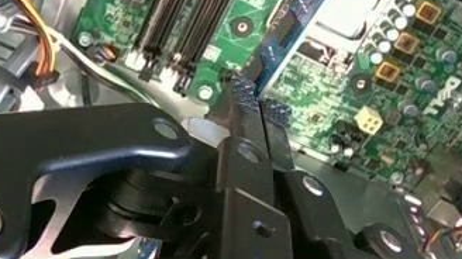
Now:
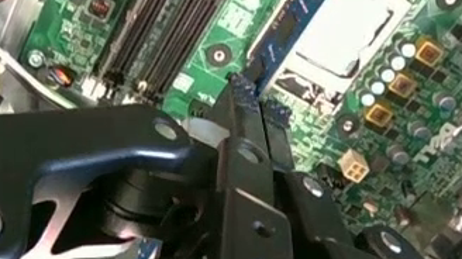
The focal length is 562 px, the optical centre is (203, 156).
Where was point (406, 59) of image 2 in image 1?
[408, 19]
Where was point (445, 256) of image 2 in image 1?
[455, 195]
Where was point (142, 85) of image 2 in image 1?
[177, 56]
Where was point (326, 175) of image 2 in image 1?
[344, 129]
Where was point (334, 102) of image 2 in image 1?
[347, 62]
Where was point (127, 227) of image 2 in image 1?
moved
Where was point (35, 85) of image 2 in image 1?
[86, 61]
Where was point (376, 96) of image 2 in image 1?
[384, 54]
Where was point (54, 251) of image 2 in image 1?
on the gripper
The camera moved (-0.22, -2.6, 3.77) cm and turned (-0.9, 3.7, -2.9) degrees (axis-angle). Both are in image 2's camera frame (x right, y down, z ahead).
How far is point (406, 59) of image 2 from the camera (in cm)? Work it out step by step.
Match in image 1: (408, 19)
Lens distortion: small
Corrected for the turn = (408, 19) rotated by (0.9, -3.7, 2.9) degrees = (375, 22)
Shift in y = 22 - 59 = -37 px
Pixels from centre = 22 - 156 = -134 px
Depth = (focal length * move down - pixels from centre * move ahead) / shift = (562 * (-2.6) - (-134) * 3.77) / (-37) = (-1461.2 - (-505.18)) / (-37) = -956.02 / (-37) = 25.8 cm
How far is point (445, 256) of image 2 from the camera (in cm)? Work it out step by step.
Match in image 1: (455, 195)
Lens distortion: small
Corrected for the turn = (455, 195) rotated by (0.9, -3.7, 2.9) degrees = (410, 197)
Shift in y = 197 - 256 = -59 px
Pixels from centre = 197 - 156 = 41 px
Depth = (focal length * move down - pixels from centre * move ahead) / shift = (562 * (-2.6) - 41 * 3.77) / (-59) = (-1461.2 - 154.57) / (-59) = -1615.77 / (-59) = 27.4 cm
